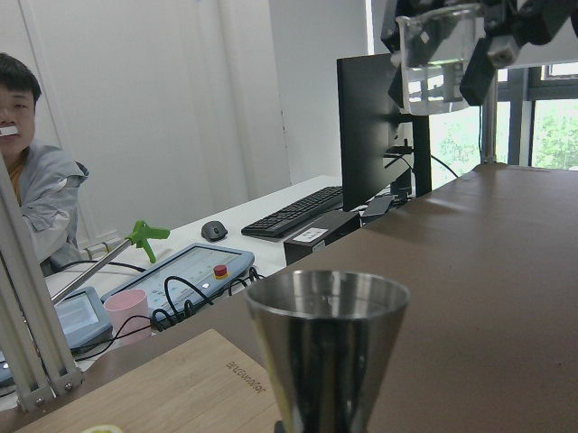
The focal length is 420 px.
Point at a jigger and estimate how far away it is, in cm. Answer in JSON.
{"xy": [328, 325], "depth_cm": 12.0}
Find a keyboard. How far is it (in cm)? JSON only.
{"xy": [275, 225], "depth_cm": 120.6}
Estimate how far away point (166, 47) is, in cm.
252.4
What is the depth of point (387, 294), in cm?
15.4
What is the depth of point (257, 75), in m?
2.319
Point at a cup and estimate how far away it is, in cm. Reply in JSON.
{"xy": [125, 304], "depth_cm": 76.9}
